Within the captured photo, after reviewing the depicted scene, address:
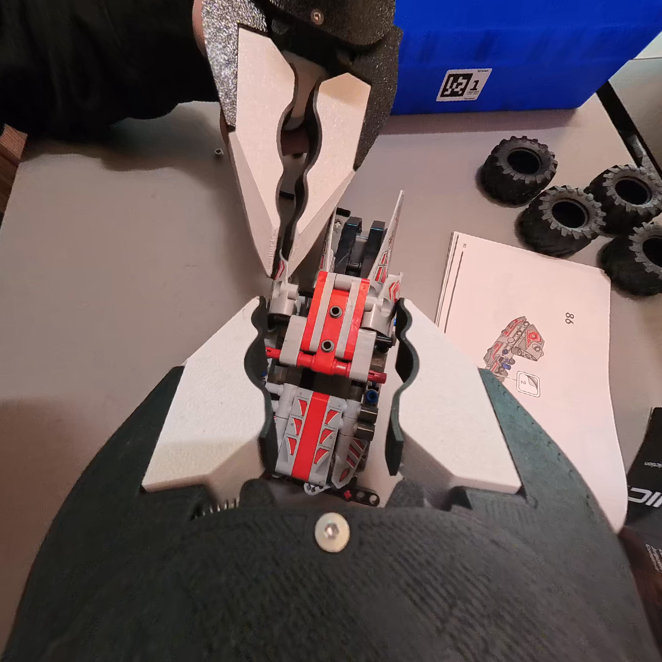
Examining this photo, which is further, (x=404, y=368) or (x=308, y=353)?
(x=308, y=353)

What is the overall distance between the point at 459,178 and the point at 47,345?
0.370 m

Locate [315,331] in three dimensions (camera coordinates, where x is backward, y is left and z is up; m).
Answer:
(-0.132, 0.007, 0.000)

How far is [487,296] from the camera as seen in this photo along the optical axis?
9.28 inches

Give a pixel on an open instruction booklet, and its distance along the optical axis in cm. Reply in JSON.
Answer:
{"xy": [525, 317], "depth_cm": 23.0}

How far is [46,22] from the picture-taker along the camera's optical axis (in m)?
0.202

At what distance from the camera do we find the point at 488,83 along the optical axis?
26.7 centimetres

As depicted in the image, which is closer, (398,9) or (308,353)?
(308,353)

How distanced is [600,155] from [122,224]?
447mm

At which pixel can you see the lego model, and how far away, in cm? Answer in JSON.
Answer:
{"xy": [328, 359], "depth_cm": 13.0}

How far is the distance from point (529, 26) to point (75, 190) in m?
0.399

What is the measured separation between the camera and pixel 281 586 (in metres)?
0.044

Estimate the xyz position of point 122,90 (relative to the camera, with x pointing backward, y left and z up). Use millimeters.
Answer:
(-235, 167, 194)

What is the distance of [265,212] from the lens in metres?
0.138

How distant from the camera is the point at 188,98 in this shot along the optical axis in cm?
25.0

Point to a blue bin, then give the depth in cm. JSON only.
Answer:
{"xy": [533, 38], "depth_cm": 22.9}

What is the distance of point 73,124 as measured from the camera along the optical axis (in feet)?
0.854

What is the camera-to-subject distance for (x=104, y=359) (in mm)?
220

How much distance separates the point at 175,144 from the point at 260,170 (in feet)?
0.717

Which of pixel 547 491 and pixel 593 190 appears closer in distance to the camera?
pixel 547 491
